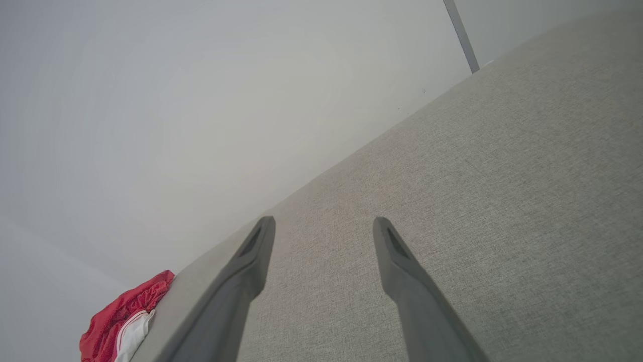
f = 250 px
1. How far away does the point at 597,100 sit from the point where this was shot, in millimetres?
Roughly 203 millimetres
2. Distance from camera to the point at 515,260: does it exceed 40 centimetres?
No
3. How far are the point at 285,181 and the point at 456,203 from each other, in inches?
Roughly 19.4 inches
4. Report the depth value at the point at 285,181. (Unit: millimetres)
Roughly 663 millimetres
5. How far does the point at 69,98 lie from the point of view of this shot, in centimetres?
Roughly 55.4 centimetres
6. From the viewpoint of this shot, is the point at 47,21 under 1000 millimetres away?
Yes
